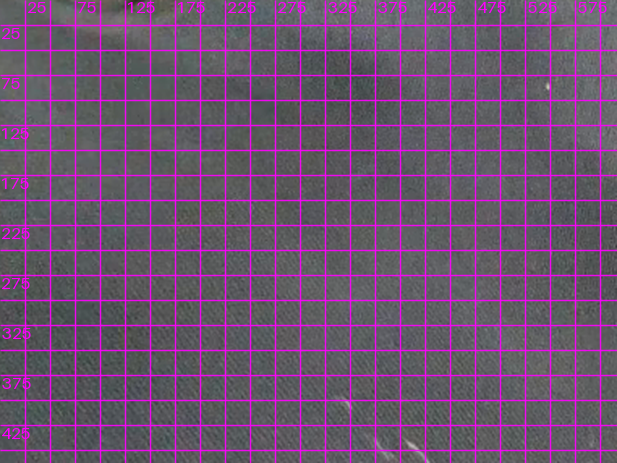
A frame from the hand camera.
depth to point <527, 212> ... 0.183 metres
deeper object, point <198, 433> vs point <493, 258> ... point <493, 258>
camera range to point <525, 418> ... 0.168 metres
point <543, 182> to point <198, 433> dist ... 0.082 metres
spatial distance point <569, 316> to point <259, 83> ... 0.070 metres
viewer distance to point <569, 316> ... 0.178 metres
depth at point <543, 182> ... 0.186 metres
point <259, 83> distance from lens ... 0.174 metres
